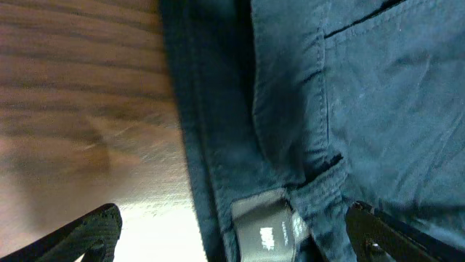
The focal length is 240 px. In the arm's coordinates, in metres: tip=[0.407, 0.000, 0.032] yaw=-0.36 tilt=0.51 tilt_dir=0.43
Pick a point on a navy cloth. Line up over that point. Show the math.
Navy cloth: pixel (318, 82)
Going straight down, the gripper lands at: (205, 183)
Gap right in the image ≈ 0.073 m
Gap up in the image ≈ 0.059 m
Image right, in the arm's axes = (cos(yaw), sin(yaw)) = (cos(-0.36), sin(-0.36)) = (0.936, -0.352)
Image up, in the arm's axes = (-sin(yaw), cos(yaw)) = (0.352, 0.936)
Move = gap right · image right + gap up · image up = 0.073 · (0.936, -0.352) + 0.059 · (0.352, 0.936) = (0.089, 0.030) m
Goal = tip + move = (0.407, 0.000) + (0.089, 0.030) = (0.496, 0.030) m
Distance to move = √(0.089² + 0.030²) = 0.094 m
Lined up already (within 0.02 m)? 0.094 ≥ 0.02, so no
